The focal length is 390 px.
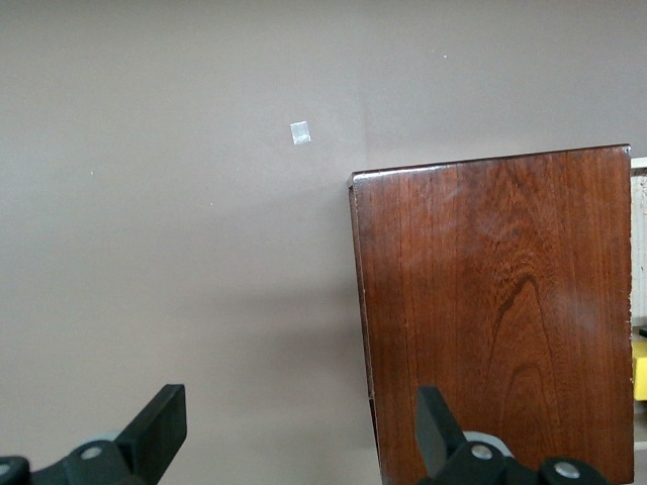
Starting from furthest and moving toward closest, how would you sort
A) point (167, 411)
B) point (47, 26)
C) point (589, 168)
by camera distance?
point (47, 26) → point (589, 168) → point (167, 411)

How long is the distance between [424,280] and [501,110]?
0.326m

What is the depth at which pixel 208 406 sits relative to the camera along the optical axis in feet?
2.018

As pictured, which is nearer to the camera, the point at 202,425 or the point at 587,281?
the point at 587,281

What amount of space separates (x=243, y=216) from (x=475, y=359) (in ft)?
1.202

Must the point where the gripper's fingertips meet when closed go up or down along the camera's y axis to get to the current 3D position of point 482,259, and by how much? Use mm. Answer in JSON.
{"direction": "up", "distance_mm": 50}

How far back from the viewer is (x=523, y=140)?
0.557 metres

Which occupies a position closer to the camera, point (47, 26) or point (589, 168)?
point (589, 168)

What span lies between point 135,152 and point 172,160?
0.179 ft

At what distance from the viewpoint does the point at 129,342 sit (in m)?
0.605

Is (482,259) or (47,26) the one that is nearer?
(482,259)

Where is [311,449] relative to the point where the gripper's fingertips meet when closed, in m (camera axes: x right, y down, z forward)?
(-0.013, 0.260, 0.457)

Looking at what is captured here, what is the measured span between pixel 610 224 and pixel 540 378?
0.163 m

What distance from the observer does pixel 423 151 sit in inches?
22.13

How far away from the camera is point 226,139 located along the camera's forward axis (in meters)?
0.564

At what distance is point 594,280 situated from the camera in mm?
374

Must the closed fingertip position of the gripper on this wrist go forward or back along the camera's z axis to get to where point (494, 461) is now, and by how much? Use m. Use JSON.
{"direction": "back", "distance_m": 0.064}

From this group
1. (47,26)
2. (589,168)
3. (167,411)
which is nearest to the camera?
(167,411)

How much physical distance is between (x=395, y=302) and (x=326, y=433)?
347mm

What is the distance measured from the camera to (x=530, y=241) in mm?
370

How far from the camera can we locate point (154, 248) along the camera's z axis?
0.586 metres

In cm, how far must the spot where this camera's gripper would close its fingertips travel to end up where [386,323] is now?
22.8

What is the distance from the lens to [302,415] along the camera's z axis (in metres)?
0.614

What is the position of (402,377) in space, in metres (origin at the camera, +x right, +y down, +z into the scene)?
(0.076, 0.130, 0.388)

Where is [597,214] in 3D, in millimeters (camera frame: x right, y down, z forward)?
(256, -30, 366)

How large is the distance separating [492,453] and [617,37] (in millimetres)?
658

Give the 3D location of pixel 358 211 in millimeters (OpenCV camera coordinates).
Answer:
(30, -33, 369)
